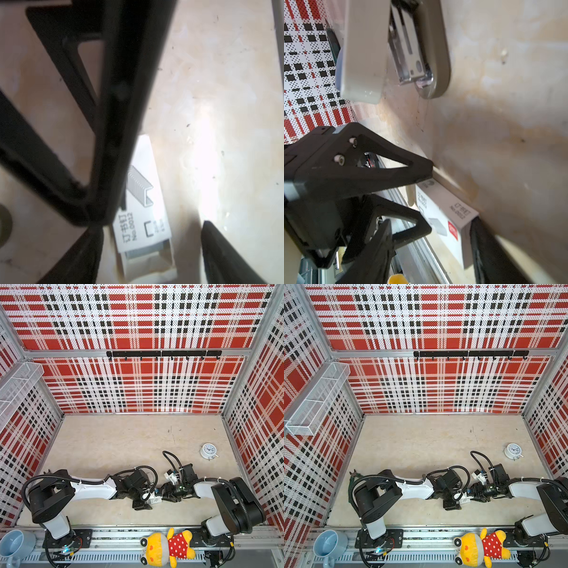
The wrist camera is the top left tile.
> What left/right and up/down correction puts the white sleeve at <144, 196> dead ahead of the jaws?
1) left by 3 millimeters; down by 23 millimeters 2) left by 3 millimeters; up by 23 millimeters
2
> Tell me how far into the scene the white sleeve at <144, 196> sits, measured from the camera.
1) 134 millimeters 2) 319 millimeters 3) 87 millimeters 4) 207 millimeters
3
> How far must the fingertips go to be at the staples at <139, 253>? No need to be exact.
13 millimeters
